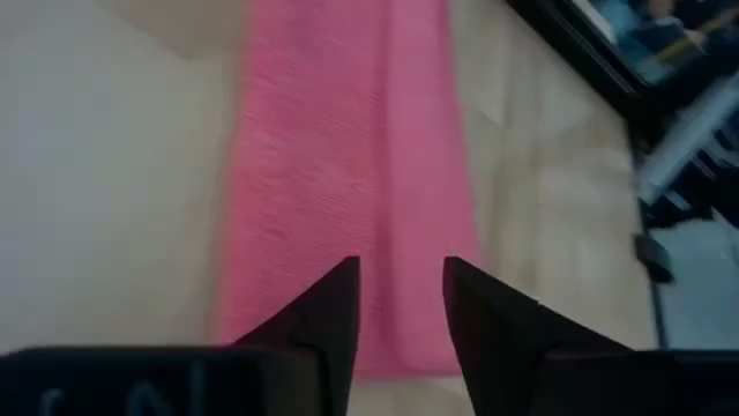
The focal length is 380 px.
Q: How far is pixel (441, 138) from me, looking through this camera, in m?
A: 0.229 metres
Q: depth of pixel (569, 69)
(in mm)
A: 392 millimetres
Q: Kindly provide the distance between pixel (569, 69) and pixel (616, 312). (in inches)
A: 10.0 inches
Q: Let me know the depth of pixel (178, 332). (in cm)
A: 12.0 centimetres
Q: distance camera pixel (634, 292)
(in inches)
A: 12.1 inches
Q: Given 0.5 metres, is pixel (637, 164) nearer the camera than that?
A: Yep
